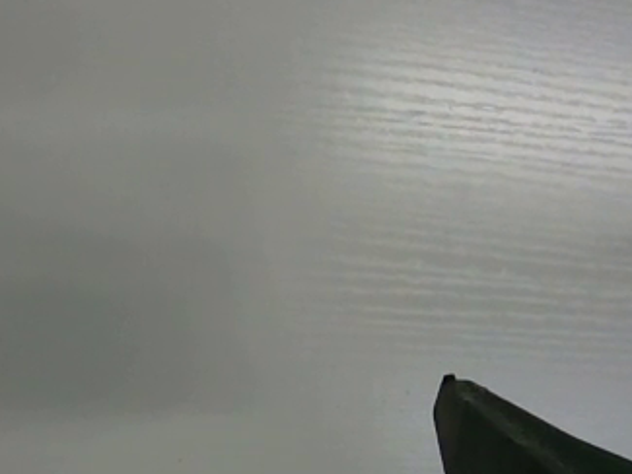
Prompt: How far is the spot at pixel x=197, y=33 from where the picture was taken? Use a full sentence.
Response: The spot at pixel x=197, y=33 has a depth from the camera of 252 mm.

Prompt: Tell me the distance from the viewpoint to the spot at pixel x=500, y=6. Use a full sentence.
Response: Judging by eye, the spot at pixel x=500, y=6 is 264 mm from the camera.

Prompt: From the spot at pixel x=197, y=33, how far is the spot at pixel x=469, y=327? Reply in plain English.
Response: Straight-line distance, the spot at pixel x=197, y=33 to the spot at pixel x=469, y=327: 141 mm.

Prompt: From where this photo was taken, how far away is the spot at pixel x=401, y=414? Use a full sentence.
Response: From the viewpoint of this photo, the spot at pixel x=401, y=414 is 287 mm away.

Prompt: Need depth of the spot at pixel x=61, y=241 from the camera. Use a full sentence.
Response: The depth at the spot at pixel x=61, y=241 is 258 mm.

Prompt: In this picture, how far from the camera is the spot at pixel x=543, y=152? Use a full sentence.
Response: In this image, the depth of the spot at pixel x=543, y=152 is roughly 276 mm.

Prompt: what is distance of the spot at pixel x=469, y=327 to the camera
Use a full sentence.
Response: In camera coordinates, the spot at pixel x=469, y=327 has a depth of 284 mm.

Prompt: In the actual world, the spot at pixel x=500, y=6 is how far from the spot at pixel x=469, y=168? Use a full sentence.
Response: Measured in 3D, the distance from the spot at pixel x=500, y=6 to the spot at pixel x=469, y=168 is 53 mm.

